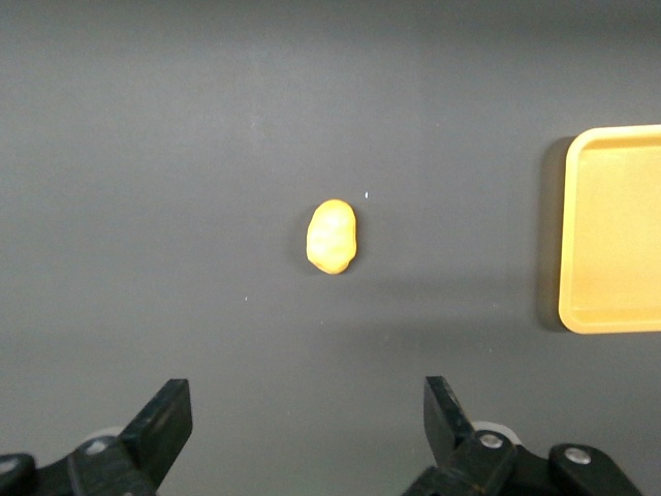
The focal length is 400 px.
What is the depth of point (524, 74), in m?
0.498
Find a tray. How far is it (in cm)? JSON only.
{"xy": [615, 230], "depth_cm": 52.6}
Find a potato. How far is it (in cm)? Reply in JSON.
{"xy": [333, 237], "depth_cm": 49.0}
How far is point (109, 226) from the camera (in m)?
0.545
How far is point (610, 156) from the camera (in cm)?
51.1
